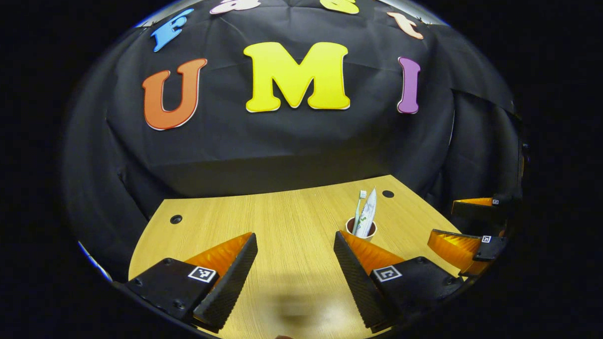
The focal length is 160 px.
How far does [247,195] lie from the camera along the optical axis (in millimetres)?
483

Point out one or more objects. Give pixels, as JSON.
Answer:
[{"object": "toothbrush", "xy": [357, 216]}, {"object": "desktop", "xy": [280, 212]}]

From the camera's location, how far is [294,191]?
0.512m

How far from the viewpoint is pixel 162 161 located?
0.330 metres

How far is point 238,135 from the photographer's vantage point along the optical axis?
380 millimetres

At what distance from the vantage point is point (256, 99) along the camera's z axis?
34.5 centimetres

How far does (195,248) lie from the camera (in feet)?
0.933
